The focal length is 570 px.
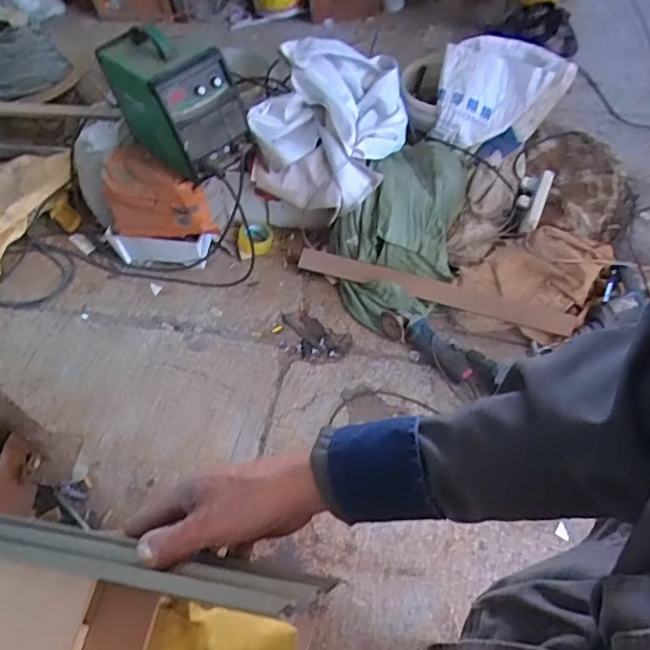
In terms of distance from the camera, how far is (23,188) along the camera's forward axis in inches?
74.01

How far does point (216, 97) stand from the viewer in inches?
55.86

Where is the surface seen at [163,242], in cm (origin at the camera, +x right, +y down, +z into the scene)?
(-50.2, -25.6, 177.3)

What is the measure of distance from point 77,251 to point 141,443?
775 mm

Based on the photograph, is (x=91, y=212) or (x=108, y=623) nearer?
(x=108, y=623)

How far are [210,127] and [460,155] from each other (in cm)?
76.1

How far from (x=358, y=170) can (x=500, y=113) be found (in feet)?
1.538

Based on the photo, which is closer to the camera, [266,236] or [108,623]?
[108,623]

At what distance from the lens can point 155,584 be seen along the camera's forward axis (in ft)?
1.225

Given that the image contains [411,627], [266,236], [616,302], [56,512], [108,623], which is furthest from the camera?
[266,236]

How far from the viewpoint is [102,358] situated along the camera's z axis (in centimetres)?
169.5

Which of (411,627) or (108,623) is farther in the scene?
(411,627)

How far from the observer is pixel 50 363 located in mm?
1671

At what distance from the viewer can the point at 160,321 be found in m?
1.752

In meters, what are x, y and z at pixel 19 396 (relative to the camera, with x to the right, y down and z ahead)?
(-0.870, 0.203, 1.623)

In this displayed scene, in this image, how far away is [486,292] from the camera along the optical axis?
5.439ft

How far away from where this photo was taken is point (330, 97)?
5.248ft

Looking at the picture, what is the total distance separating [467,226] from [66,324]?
1273 millimetres

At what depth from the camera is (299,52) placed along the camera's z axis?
151.7 centimetres

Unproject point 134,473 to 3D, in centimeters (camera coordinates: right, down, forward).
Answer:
(-50.3, 39.1, 150.0)

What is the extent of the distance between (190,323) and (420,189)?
2.640ft

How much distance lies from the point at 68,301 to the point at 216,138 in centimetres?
75.7

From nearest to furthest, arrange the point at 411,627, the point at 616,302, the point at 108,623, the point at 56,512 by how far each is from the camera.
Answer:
the point at 108,623 < the point at 411,627 < the point at 56,512 < the point at 616,302
